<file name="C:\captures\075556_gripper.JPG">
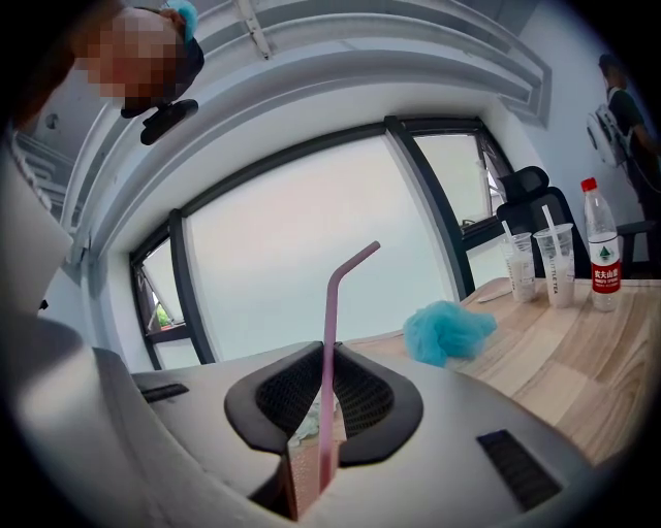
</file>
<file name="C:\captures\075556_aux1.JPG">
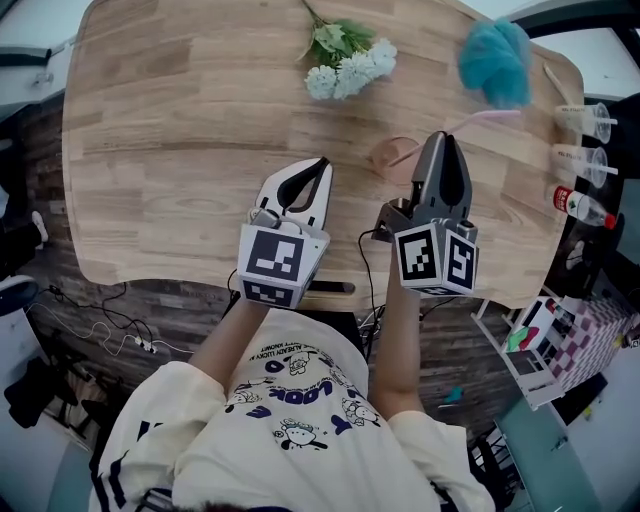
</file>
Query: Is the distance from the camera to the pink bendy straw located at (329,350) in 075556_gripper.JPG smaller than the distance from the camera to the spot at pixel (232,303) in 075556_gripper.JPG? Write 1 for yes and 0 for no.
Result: 1
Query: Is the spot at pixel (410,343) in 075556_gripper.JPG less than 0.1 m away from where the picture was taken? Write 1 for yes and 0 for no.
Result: 0
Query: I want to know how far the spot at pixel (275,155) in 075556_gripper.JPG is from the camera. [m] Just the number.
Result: 0.812
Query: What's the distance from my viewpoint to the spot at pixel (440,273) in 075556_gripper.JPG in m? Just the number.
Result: 0.771
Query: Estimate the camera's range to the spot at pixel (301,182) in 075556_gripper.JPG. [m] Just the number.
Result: 0.857
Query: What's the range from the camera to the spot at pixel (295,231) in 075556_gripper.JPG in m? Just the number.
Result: 0.846
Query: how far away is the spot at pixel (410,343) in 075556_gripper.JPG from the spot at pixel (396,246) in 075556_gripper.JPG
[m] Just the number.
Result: 0.604
